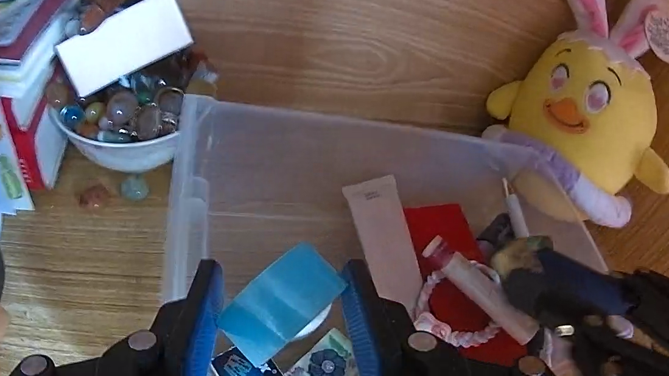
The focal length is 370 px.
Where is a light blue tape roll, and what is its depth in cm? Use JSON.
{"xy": [278, 303], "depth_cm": 9.5}
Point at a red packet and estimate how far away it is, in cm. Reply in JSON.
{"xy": [451, 306], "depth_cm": 18.6}
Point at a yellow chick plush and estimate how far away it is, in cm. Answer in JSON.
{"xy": [582, 106], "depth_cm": 23.6}
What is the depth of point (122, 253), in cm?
20.1
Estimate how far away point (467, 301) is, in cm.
18.6
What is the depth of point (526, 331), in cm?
16.1
